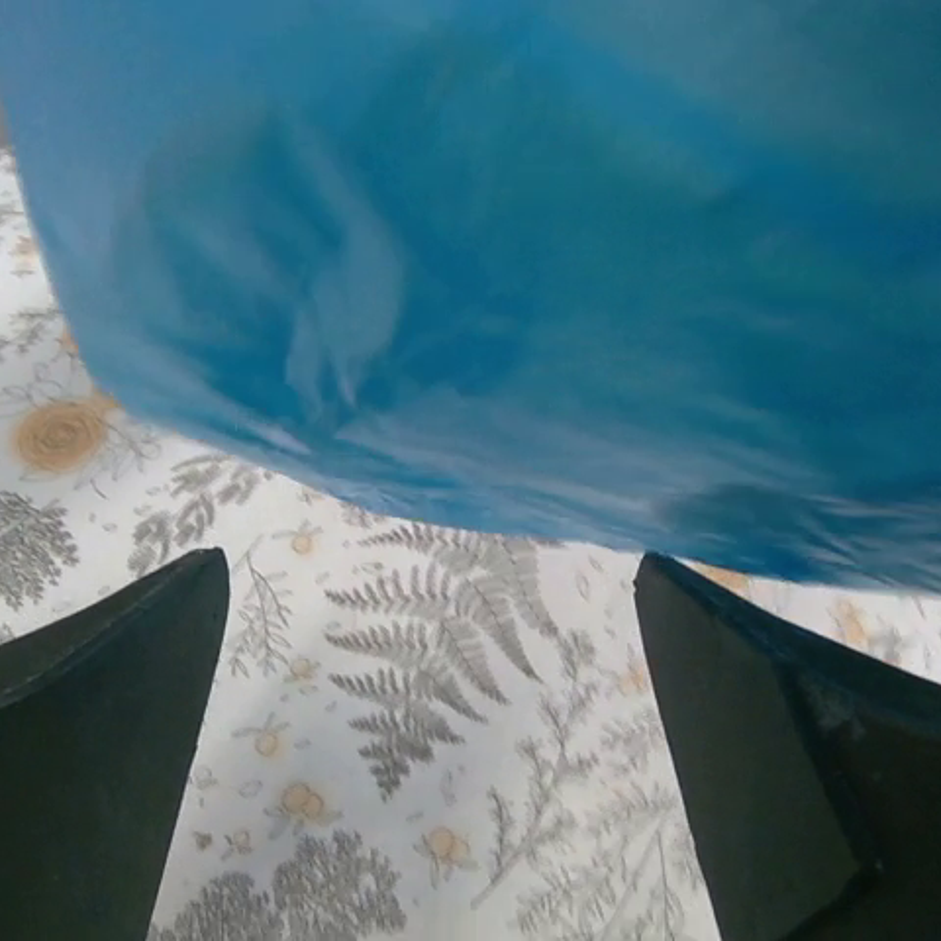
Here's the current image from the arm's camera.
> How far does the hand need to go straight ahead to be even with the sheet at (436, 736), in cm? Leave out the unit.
4
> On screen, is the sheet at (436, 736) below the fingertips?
yes
